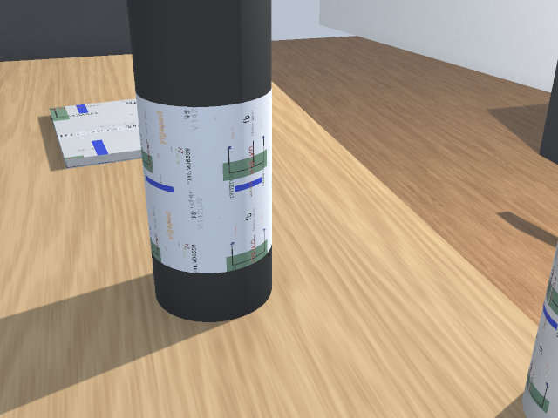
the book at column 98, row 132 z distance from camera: 764 mm.
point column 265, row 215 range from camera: 434 mm.
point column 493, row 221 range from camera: 2228 mm.
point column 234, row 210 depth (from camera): 410 mm.
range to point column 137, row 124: 791 mm.
